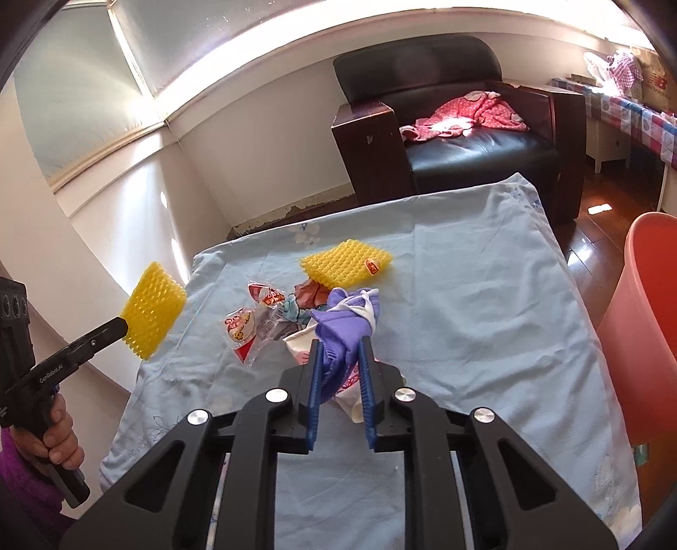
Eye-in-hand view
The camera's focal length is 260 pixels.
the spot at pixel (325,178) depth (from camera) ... 1458 mm
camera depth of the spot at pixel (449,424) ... 68 mm
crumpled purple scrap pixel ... (343,326)
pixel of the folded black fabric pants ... no folded black fabric pants in this image
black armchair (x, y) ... (444,127)
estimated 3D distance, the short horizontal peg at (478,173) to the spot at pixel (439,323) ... not in this picture
